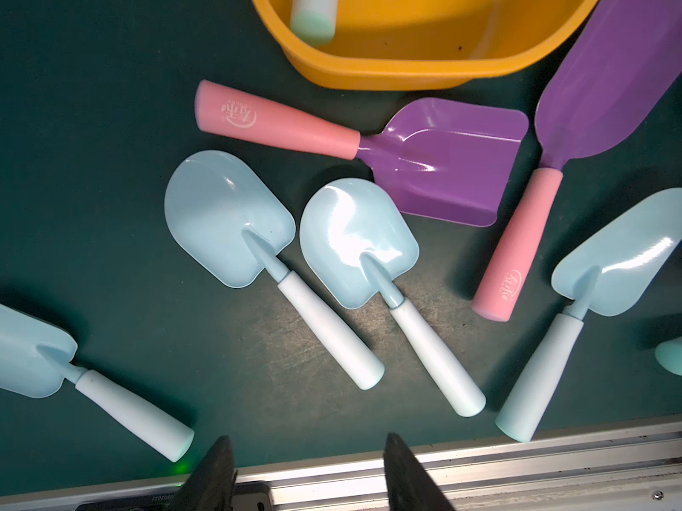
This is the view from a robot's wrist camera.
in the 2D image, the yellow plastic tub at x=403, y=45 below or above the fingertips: Above.
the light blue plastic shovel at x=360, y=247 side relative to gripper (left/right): Right.
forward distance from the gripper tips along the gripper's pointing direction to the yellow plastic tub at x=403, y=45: 0.162 m.
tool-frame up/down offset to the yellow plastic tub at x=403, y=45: Up: 0.125 m.
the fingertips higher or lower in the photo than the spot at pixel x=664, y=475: Higher.
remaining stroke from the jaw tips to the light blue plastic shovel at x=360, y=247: 0.132 m.
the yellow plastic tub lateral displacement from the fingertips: Right: 0.060 m.
